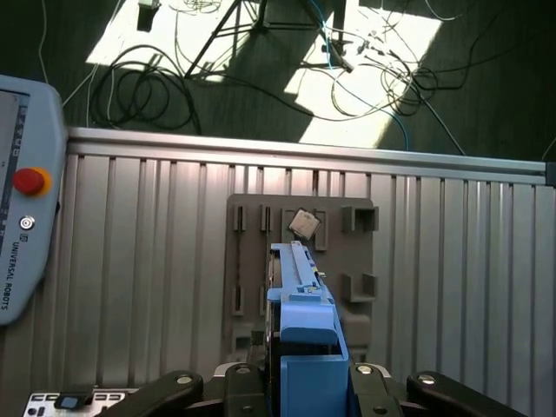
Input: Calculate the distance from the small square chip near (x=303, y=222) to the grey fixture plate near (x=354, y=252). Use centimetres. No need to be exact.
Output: I'd say 9 centimetres.
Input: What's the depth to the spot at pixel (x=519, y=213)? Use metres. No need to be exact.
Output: Roughly 0.53 metres from the viewpoint.
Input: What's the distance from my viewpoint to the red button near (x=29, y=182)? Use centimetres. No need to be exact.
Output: It's 39 centimetres away.
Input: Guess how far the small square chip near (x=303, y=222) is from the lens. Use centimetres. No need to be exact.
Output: It's 47 centimetres away.
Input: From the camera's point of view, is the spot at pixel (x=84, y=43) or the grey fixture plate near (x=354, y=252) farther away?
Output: Farther: the spot at pixel (x=84, y=43)
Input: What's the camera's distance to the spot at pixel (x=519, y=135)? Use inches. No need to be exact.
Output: The depth is 58 inches.
